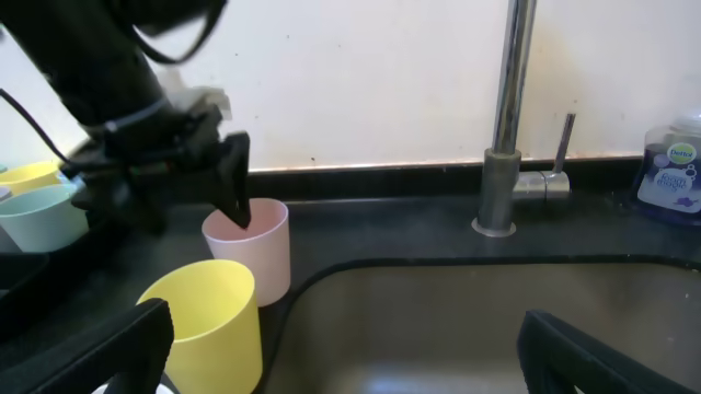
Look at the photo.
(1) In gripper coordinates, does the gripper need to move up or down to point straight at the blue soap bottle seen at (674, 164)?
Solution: down
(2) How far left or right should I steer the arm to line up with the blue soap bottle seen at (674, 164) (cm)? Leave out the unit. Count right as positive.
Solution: 34.0
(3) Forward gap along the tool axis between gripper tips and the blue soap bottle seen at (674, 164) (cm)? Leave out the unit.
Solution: 28.4
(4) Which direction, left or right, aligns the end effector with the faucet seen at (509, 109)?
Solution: right
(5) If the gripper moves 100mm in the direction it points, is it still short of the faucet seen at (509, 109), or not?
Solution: yep
